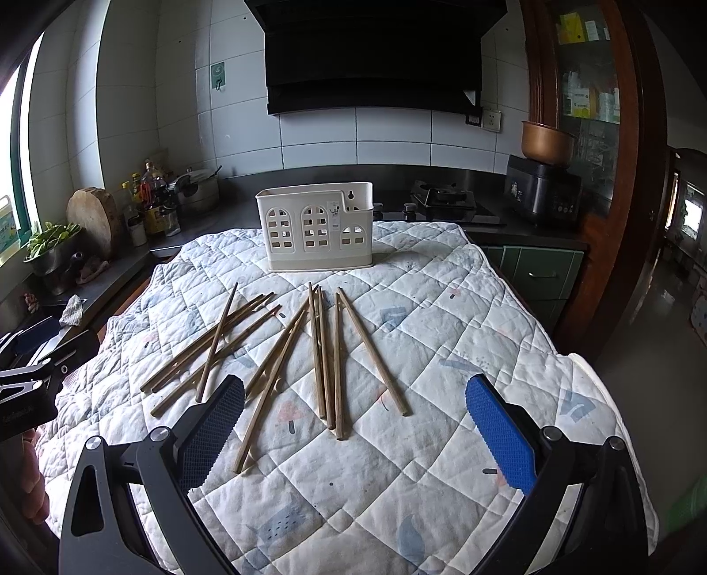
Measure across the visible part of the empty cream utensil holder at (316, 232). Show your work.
True span ≈ 18.8 cm
Edges: (263, 231), (372, 224)
Apparent span = √((372 - 263)² + (231 - 224)²) = 109 px
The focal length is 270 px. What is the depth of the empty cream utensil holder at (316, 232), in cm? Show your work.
Distance = focal length × true span / apparent span = 270 × 18.8 / 109 = 46.6 cm
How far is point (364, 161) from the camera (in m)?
1.089
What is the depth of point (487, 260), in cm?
49.9
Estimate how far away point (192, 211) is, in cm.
96.2
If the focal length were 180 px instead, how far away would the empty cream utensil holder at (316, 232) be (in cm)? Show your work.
Distance = focal length × true span / apparent span = 180 × 18.8 / 109 = 31.0 cm
